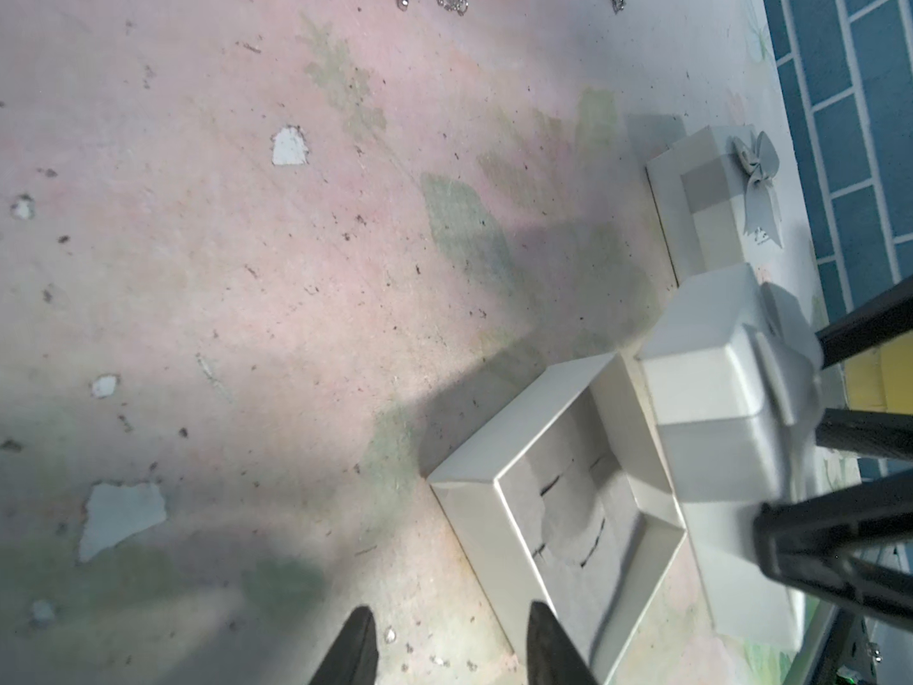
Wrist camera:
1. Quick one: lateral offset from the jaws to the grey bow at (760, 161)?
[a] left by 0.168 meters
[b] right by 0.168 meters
[b] right by 0.168 meters
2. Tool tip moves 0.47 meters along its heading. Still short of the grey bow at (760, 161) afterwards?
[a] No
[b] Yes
[a] No
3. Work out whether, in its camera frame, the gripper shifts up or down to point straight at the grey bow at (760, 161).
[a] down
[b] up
[b] up
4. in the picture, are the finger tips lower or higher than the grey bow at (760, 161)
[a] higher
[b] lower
[b] lower
